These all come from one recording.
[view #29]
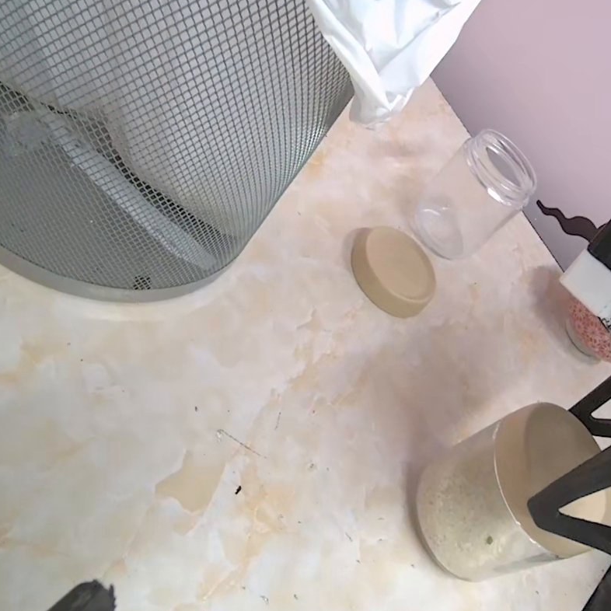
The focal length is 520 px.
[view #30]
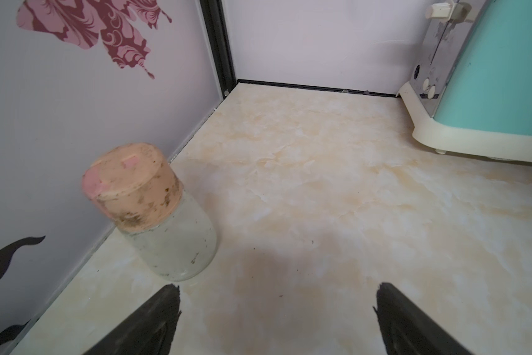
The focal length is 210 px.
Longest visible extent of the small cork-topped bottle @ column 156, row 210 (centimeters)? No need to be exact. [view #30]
close to 11 centimetres
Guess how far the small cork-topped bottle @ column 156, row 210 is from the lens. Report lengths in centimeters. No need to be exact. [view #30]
Around 14 centimetres.
